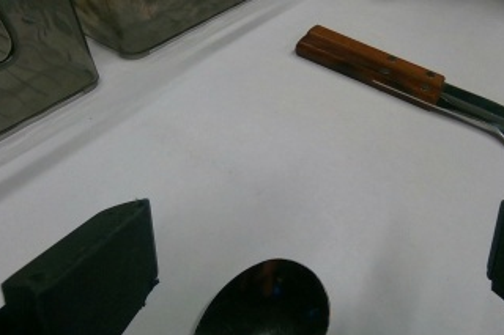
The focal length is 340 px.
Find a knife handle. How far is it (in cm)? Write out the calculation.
Position in the image: (361, 62)
Opposite edges: (301, 38), (439, 94)
Apparent span = sqrt((439 - 301)^2 + (94 - 38)^2) = 149 px
True span: about 9.7 cm
Depth = focal length * true span / apparent span = 340 * 9.7 / 149 = 22.1 cm
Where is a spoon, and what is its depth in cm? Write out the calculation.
Position in the image: (262, 327)
Opposite edges: (202, 318), (328, 318)
Apparent span = 328 - 202 = 126 px
True span: about 4.0 cm
Depth = focal length * true span / apparent span = 340 * 4.0 / 126 = 10.8 cm
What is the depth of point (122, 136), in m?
0.17
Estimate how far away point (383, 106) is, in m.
0.21
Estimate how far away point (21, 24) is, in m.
0.14
